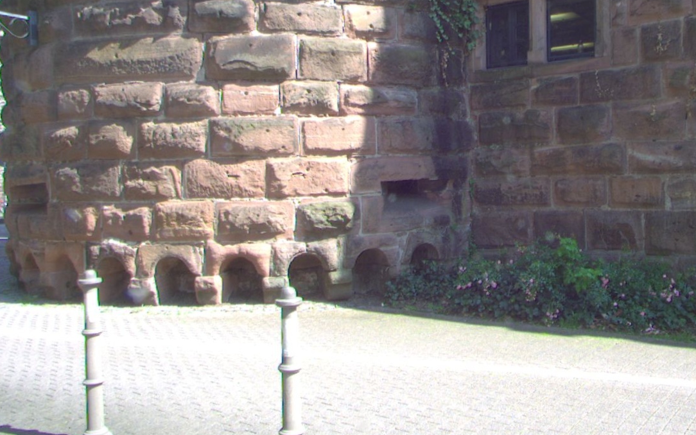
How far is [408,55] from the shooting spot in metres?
7.29

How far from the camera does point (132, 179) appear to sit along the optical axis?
23.9 ft

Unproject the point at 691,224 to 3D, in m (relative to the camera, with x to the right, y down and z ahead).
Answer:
(3.65, 0.09, 6.24)

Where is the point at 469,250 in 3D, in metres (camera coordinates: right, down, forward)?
(1.56, 0.41, 7.94)

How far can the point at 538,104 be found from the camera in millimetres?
7295

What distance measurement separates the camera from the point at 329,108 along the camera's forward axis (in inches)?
279

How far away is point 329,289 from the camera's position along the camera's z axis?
7.26 m

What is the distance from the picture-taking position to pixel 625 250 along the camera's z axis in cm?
643

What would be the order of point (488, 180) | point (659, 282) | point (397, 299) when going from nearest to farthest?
point (659, 282) → point (397, 299) → point (488, 180)

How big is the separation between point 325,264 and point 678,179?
3978 mm

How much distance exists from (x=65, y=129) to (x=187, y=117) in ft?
4.85

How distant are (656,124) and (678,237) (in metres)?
1.20

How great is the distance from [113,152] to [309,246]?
90.7 inches

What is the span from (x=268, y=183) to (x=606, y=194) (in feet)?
12.4

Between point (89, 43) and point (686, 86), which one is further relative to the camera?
point (89, 43)

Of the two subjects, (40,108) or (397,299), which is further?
(40,108)

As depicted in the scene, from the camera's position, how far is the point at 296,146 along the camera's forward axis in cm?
704

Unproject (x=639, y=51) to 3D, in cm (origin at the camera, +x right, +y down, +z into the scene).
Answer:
(320, -176, 648)

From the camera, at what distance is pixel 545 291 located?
20.4ft

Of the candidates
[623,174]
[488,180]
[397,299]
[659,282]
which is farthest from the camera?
[488,180]

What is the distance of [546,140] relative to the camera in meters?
7.30

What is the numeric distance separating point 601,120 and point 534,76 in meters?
1.05

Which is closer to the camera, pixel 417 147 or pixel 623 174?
pixel 623 174
